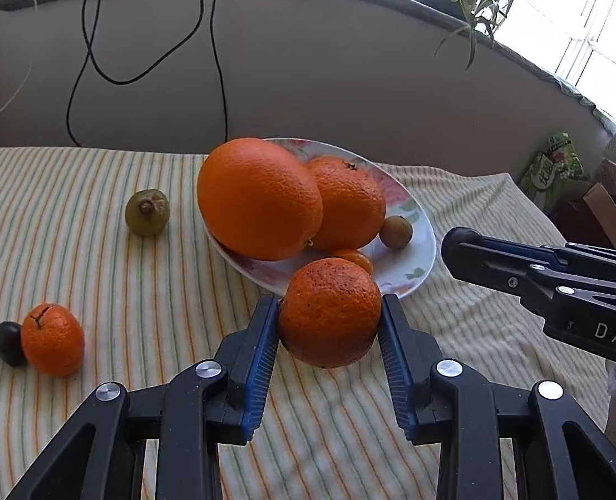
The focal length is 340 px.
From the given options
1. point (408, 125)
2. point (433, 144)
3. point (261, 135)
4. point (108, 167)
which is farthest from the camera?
point (433, 144)

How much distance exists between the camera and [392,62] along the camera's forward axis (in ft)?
1.517

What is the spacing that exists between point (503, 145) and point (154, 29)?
2.385ft

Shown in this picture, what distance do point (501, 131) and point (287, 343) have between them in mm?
734

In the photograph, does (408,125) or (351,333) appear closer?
(351,333)

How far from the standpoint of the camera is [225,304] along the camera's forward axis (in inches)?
8.04

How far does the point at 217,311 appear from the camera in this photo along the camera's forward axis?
0.199 m

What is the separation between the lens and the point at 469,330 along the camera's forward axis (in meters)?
0.234

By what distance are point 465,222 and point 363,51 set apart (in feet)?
0.971

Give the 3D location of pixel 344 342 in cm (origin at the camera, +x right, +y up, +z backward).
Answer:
(1.1, -2.9, -10.3)

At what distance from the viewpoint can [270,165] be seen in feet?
0.555

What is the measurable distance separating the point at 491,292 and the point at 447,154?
1.498 ft

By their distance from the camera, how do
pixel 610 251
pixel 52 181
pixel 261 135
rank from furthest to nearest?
1. pixel 261 135
2. pixel 52 181
3. pixel 610 251

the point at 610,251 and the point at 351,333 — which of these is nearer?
the point at 351,333

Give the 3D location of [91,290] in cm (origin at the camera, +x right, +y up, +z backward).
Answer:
(-13.3, -2.8, -18.0)

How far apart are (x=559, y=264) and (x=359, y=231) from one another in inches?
4.95

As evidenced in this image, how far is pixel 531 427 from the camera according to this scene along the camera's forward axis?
0.059 meters

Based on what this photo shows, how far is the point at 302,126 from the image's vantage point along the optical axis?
0.517 m

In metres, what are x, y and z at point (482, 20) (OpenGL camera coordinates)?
(0.228, 0.298, -0.331)

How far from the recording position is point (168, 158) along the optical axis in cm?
28.3

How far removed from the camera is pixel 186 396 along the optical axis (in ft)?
0.233

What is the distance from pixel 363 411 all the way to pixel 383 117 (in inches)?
19.31
